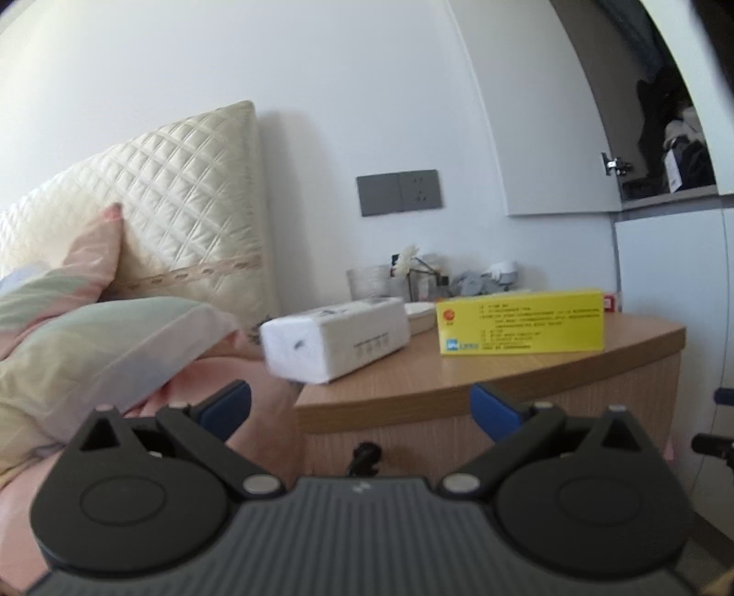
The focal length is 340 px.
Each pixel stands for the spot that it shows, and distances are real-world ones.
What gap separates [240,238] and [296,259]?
153 millimetres

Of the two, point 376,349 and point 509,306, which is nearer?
point 509,306

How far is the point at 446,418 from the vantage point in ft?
0.811

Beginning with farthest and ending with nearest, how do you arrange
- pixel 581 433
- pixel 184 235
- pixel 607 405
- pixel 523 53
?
pixel 523 53 → pixel 184 235 → pixel 607 405 → pixel 581 433

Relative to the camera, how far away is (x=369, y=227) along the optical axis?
26.56 inches

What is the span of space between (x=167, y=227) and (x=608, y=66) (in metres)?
1.186

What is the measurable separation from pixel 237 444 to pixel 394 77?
0.755 m

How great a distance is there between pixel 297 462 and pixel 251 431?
99 mm

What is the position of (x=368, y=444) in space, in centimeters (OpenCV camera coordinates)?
(0.2, 10.7, 24.7)

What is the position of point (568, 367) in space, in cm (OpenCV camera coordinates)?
(16.5, 5.2, 23.8)

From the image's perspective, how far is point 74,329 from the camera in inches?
9.45

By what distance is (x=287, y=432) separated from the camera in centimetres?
41.0

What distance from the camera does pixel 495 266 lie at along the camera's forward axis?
2.091 ft

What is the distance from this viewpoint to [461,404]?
0.241 meters

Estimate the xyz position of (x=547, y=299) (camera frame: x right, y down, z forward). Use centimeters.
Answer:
(15.7, -0.5, 26.3)

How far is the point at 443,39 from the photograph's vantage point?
623 millimetres

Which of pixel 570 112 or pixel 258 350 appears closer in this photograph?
pixel 258 350

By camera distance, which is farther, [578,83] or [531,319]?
[578,83]

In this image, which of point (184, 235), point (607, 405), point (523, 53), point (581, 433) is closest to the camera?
point (581, 433)

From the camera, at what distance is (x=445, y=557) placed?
0.041 metres

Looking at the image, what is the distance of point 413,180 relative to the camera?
66.5 cm

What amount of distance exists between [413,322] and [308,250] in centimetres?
32.8

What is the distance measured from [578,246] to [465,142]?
36.1 centimetres
